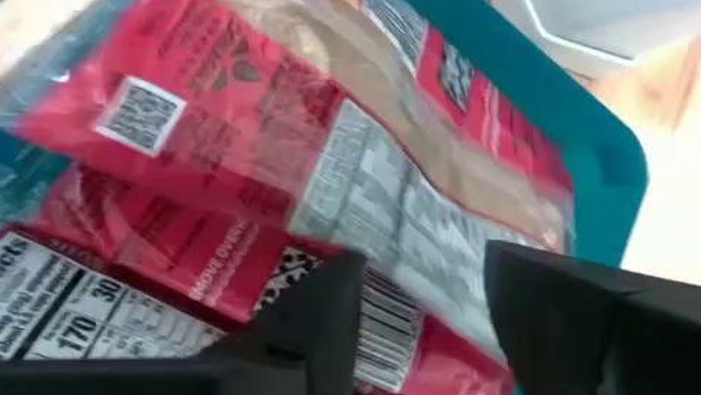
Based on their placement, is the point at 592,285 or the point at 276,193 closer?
the point at 592,285

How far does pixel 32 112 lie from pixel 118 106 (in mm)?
16

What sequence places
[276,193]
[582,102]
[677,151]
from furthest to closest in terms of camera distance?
[677,151] → [582,102] → [276,193]

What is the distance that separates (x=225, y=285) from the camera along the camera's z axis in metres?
0.122

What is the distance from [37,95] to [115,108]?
0.016 meters

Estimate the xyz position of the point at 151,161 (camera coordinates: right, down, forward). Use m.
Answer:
(-0.046, -0.008, 0.112)

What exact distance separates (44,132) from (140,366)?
0.280 feet

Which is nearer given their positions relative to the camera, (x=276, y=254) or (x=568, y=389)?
(x=568, y=389)

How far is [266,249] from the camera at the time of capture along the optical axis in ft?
0.419

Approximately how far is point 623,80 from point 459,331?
9.03 inches

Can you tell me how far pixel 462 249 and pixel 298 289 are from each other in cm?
7.3

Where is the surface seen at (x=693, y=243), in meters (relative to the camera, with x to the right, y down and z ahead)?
(0.218, 0.029, 0.284)

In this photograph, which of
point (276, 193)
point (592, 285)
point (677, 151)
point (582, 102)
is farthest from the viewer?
point (677, 151)

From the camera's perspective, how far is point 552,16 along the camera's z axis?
23.3 centimetres

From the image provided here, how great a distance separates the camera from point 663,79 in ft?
0.963

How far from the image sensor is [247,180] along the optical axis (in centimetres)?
11.8

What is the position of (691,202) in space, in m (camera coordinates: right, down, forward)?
(0.220, 0.003, 0.287)

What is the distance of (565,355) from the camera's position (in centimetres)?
6.4

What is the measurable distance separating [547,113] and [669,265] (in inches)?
6.34

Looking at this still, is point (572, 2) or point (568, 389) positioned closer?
point (568, 389)

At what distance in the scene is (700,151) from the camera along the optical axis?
0.294m

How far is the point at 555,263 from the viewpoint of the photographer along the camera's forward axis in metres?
0.078

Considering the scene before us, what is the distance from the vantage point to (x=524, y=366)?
0.080 meters
